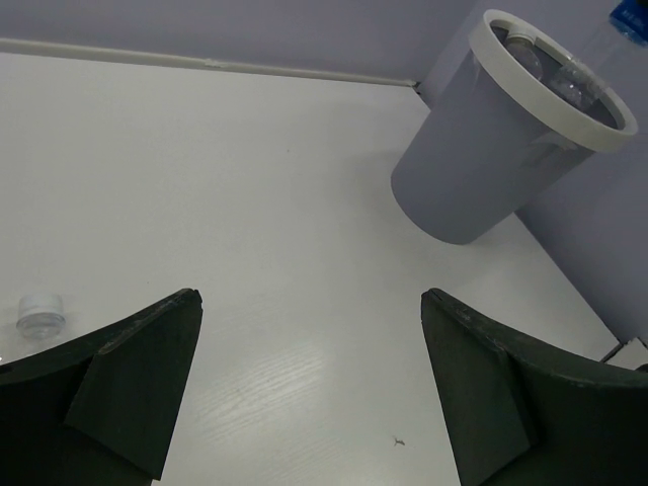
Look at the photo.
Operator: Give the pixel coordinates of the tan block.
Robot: This photo doesn't show any tan block.
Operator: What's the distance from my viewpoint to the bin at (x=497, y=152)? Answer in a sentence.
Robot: The picture puts the bin at (x=497, y=152) at a depth of 51.1 centimetres.
